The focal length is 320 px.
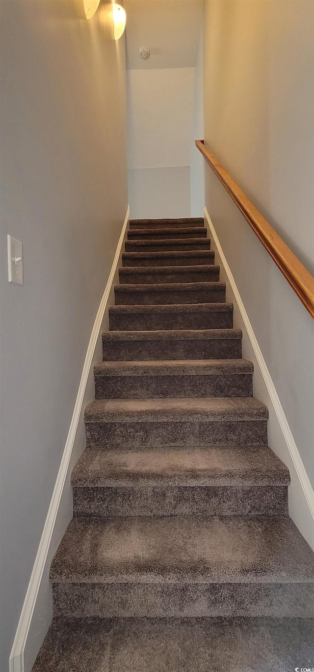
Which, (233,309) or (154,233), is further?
(154,233)

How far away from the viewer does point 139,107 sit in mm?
4414

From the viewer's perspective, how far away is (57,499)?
3.60 feet

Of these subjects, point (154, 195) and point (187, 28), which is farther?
point (154, 195)

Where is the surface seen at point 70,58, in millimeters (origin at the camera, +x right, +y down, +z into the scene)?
(-377, -1218, 1417)

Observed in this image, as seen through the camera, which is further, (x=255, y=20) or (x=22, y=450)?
(x=255, y=20)

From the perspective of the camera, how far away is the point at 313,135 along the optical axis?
1.04 metres

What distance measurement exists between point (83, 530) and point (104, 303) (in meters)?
1.25

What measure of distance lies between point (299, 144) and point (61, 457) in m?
1.41

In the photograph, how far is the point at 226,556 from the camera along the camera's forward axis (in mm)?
1022

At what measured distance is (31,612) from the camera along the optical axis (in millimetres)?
873

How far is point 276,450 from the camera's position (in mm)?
1369

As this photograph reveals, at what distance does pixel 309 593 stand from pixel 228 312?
1.48 m

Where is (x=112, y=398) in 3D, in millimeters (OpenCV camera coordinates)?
(-236, 331, 1701)

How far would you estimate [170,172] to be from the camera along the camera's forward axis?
5.45m

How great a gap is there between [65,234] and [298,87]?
1.00m

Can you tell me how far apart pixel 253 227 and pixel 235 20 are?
5.10 ft

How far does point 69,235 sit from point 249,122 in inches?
46.7

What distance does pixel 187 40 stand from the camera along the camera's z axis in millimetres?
3561

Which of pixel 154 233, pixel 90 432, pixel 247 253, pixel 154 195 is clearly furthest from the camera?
pixel 154 195

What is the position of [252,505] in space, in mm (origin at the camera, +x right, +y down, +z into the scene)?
(364, 643, 1228)

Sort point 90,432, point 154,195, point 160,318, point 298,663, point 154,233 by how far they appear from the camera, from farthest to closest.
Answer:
point 154,195
point 154,233
point 160,318
point 90,432
point 298,663

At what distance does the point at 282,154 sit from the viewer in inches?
50.7
